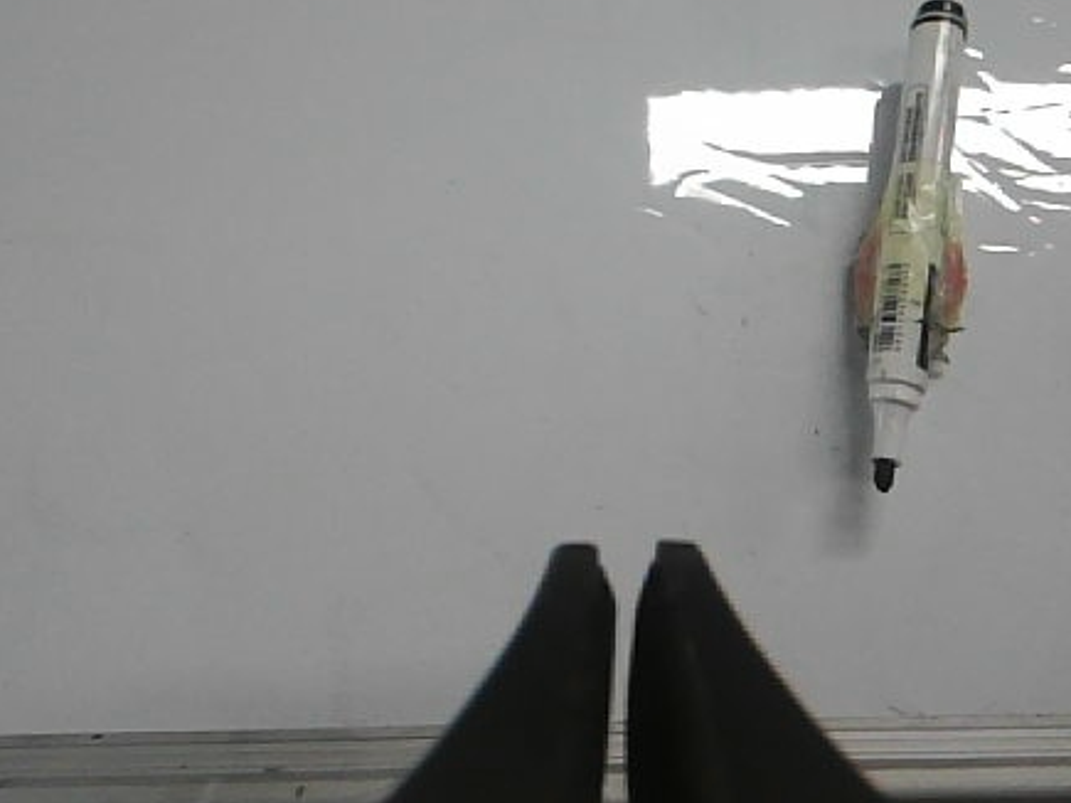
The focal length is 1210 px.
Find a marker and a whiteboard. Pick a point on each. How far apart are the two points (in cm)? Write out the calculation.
Marker: pixel (914, 235), depth ≈ 30.9 cm
Whiteboard: pixel (304, 262), depth ≈ 32.6 cm
Gap in the image plane ≈ 16.0 cm
Depth gap = 32.6 - 30.9 = 1.7 cm
Distance = sqrt(gap in the image plane^2 + depth gap^2) = sqrt(16.0^2 + 1.7^2) = 16.1 cm
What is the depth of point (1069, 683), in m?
0.294
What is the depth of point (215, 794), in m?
0.275
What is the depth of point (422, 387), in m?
0.314
